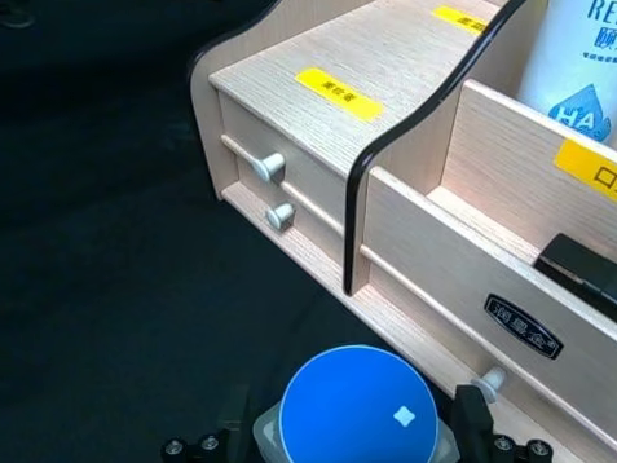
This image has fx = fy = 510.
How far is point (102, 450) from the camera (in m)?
0.22
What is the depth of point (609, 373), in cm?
15.9
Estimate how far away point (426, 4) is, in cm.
30.4
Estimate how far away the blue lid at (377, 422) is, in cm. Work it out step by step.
Physical size ≈ 5.2 cm
Opposite edges: (280, 422), (437, 422)
Apparent size = 437 - 280 = 157 px
Depth = focal length * physical size / apparent size = 510 * 5.2 / 157 = 16.9 cm
